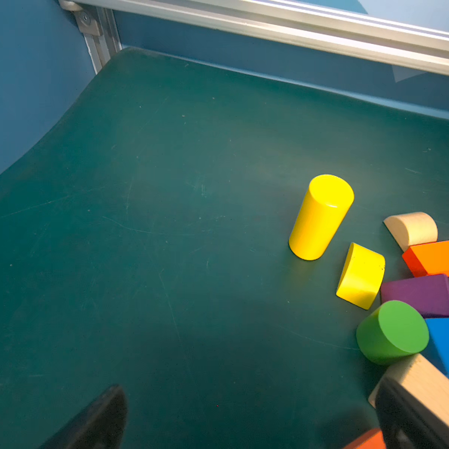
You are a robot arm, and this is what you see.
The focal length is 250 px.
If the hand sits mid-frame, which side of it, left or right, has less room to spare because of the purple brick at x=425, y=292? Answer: right
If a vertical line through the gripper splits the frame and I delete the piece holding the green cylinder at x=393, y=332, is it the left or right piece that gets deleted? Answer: right
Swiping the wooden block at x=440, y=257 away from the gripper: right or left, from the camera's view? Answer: right
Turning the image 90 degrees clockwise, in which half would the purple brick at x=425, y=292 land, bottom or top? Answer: bottom
